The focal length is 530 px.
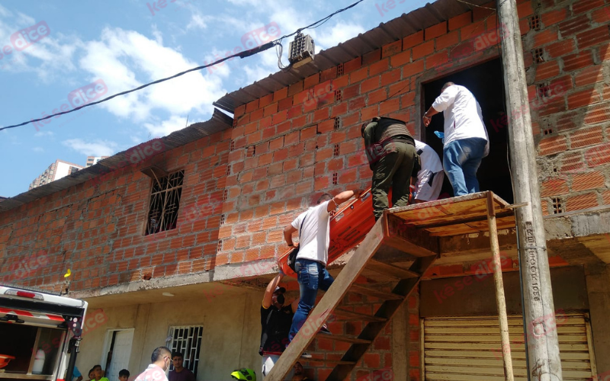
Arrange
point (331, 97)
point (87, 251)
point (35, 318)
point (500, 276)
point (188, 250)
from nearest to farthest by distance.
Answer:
point (500, 276), point (35, 318), point (331, 97), point (188, 250), point (87, 251)

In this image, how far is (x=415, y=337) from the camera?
6.57m

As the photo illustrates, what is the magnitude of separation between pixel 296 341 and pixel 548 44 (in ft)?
13.2

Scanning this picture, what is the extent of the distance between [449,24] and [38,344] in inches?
246

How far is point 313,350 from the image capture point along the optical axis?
24.3 feet

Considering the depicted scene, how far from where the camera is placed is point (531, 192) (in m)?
4.07

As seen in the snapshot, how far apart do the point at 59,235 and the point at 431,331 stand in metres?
8.95

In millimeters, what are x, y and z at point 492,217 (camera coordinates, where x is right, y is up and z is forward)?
(1508, -218, 4242)

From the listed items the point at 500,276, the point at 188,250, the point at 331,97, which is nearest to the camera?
the point at 500,276

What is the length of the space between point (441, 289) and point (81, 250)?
25.7 feet

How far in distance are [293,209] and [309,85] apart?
6.36 ft

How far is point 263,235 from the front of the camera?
7.33 meters

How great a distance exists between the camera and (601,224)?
4.57 m

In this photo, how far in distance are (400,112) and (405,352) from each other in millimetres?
2988

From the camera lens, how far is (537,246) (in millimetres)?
3914

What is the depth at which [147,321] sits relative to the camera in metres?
10.4

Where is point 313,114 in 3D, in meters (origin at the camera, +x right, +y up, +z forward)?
(0.11, 1.09, 7.55)

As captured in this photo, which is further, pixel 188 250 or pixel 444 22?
pixel 188 250

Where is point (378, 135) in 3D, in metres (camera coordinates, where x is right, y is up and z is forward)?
(0.75, 0.56, 5.36)

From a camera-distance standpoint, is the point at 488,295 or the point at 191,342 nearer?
the point at 488,295

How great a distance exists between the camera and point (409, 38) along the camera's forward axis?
6.79m

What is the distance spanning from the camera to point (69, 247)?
11477 millimetres

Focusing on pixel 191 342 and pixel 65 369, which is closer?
pixel 65 369
